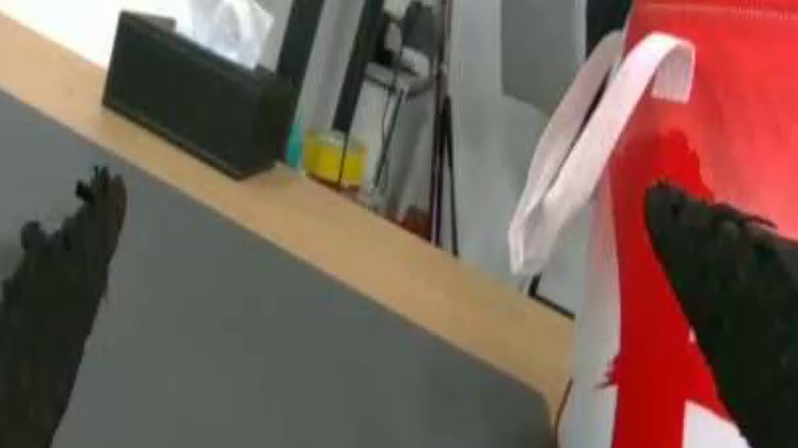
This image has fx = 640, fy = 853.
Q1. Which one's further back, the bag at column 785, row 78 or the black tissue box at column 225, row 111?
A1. the black tissue box

